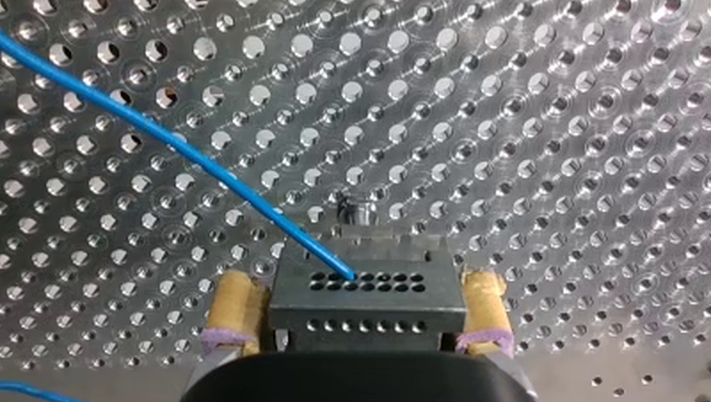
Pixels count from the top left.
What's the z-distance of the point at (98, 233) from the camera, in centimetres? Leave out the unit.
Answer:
26.6
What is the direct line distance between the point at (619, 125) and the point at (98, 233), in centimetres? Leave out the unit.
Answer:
25.4
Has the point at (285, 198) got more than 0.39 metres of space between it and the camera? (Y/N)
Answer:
N
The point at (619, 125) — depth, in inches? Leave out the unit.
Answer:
9.7
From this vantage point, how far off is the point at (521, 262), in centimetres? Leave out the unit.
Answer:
28.0
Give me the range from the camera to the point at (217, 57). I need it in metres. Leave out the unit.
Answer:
0.228
